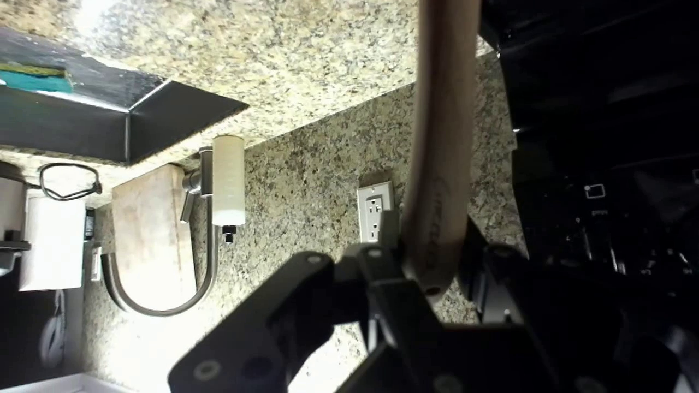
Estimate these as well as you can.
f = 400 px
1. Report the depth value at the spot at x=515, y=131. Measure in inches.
about 16.6 inches
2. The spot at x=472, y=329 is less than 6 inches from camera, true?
yes
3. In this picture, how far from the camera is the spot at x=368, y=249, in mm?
about 130 millimetres
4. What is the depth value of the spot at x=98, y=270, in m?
about 1.423 metres
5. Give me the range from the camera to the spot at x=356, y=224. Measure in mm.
about 670 millimetres
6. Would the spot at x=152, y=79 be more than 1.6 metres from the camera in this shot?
no
